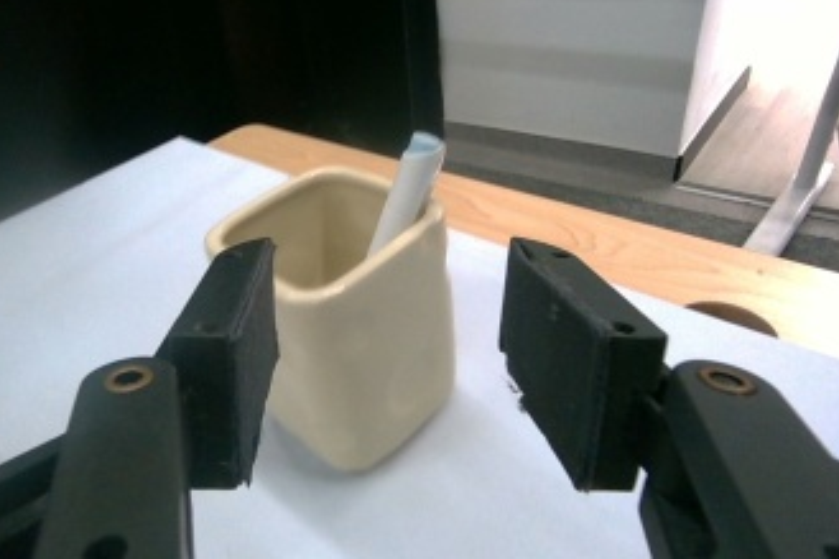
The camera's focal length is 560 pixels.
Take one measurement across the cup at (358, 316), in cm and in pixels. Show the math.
Physical size ≈ 12.8 cm
Edge pixels: (303, 174), (406, 438)
Size in pixels = √((406 − 303)² + (438 − 174)²) = 283 px
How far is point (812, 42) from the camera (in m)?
2.141
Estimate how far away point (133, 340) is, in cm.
35.5
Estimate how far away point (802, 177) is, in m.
1.348
